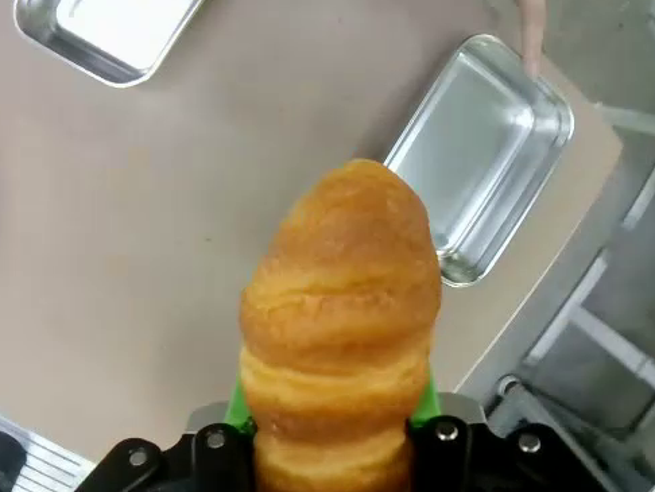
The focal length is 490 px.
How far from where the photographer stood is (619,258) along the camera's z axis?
1.463 meters

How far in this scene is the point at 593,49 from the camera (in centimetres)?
127.9

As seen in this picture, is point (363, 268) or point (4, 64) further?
point (4, 64)

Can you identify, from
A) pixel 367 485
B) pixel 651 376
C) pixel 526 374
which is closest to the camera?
pixel 367 485

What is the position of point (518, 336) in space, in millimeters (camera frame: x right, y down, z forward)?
(621, 289, 1488)

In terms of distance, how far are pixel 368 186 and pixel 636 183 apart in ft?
5.450

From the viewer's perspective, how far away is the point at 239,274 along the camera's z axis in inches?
16.32

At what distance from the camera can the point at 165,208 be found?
0.387 m

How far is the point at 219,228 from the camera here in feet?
1.312

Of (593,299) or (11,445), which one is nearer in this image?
(11,445)

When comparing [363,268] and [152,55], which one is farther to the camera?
[152,55]

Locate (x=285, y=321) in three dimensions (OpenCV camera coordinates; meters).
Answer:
(-0.009, 0.015, 0.099)

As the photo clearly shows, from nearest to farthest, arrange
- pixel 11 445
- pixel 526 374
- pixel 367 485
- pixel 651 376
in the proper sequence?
pixel 367 485
pixel 11 445
pixel 651 376
pixel 526 374

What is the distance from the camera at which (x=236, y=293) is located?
1.374 feet

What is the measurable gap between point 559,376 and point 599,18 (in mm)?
1229

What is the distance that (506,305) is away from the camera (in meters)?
0.467

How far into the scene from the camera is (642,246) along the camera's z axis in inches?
57.74

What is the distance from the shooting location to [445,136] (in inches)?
15.93

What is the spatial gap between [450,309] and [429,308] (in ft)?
1.210

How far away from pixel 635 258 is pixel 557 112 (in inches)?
55.81

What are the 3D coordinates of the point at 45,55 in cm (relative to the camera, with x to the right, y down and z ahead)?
(-22.8, -15.7, 33.0)

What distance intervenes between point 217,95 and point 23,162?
0.579 ft

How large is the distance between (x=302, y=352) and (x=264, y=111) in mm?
310
